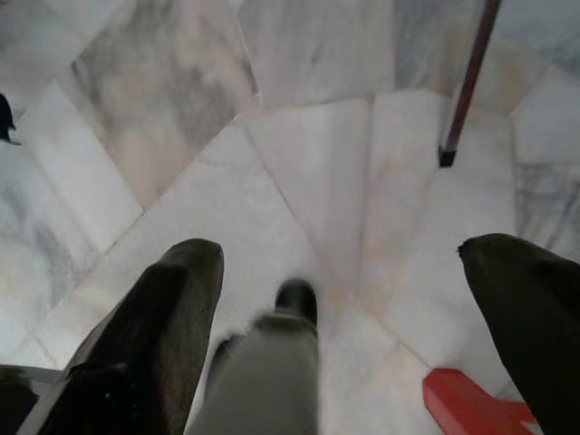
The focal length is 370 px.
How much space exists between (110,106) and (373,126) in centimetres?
49.6

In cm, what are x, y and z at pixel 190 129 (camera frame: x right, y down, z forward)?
(-18.5, -15.8, 67.2)

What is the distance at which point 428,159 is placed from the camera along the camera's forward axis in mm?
635

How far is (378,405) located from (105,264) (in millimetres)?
540

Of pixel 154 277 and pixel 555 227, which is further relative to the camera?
pixel 555 227

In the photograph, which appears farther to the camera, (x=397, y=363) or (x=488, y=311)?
(x=397, y=363)

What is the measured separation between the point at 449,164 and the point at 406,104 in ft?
0.423

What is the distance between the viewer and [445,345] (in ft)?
1.992

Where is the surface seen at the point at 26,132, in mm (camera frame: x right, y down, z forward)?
(-515, -160, 704)

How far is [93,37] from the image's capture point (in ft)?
2.329

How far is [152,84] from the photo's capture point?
686 millimetres

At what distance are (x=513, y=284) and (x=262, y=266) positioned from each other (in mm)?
575

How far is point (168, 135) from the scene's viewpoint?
675 millimetres

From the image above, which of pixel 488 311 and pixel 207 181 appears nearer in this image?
pixel 488 311

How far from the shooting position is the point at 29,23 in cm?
73.7

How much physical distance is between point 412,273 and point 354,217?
0.136 m

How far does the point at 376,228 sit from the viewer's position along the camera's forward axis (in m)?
0.632

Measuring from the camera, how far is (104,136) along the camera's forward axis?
68.6cm

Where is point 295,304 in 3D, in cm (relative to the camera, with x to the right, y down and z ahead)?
(0.7, 14.6, 60.0)

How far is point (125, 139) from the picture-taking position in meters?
0.682

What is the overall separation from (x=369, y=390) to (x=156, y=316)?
63.4 cm
